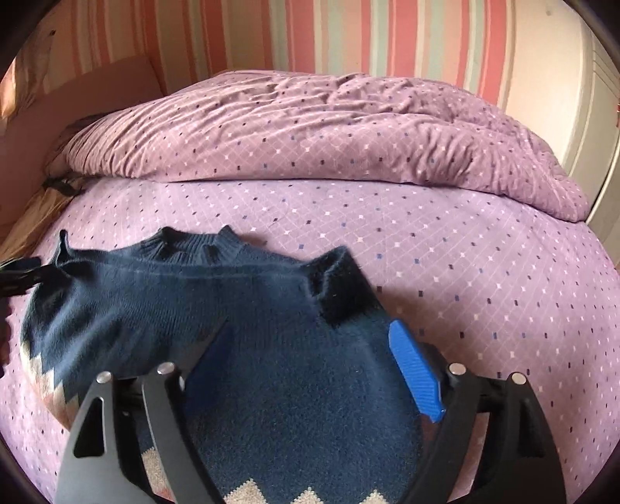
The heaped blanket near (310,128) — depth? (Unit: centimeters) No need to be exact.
~40cm.
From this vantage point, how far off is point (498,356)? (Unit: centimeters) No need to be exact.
~20cm.
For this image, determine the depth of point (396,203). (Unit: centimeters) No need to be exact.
~38cm.
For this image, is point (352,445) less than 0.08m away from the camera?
No.
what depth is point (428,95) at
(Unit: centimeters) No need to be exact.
~46cm.
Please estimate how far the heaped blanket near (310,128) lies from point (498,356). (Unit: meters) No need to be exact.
~0.47m.
